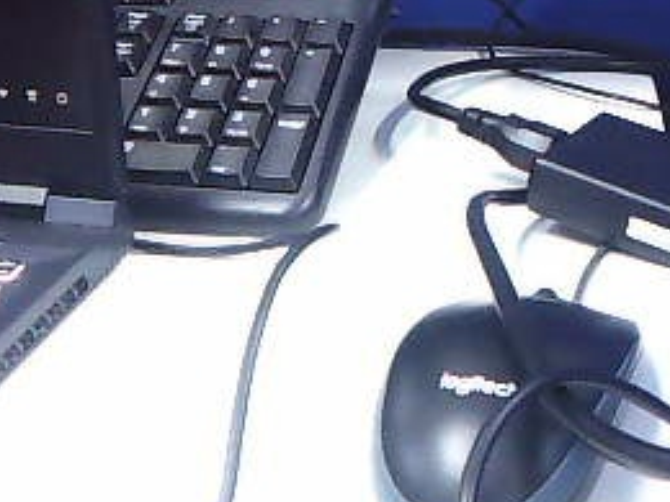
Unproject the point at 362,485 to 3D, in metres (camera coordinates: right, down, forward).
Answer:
(0.007, 0.060, 0.304)

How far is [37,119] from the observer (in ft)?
1.337

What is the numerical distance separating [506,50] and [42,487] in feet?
1.294

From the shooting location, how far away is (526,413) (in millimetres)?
271

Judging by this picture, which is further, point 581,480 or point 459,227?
point 459,227

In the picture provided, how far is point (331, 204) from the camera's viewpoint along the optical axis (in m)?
0.453

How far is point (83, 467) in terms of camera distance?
0.319m

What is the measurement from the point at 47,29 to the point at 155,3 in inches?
4.99

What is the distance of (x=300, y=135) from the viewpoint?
1.463 feet

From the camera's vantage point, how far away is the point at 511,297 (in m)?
0.319

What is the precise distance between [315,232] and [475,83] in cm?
17.8

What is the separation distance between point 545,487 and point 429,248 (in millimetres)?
157

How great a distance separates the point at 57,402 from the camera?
0.346 m

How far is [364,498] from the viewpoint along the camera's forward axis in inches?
11.79

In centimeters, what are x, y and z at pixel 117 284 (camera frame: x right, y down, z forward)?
(-7.3, 1.1, 40.5)

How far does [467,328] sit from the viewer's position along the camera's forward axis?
0.999 ft

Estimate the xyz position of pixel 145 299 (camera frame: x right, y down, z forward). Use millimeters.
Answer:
(-62, 16, 396)

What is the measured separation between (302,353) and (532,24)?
0.340 metres

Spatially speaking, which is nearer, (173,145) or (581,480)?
(581,480)

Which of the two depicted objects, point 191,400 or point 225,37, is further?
point 225,37

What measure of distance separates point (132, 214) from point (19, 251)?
59mm
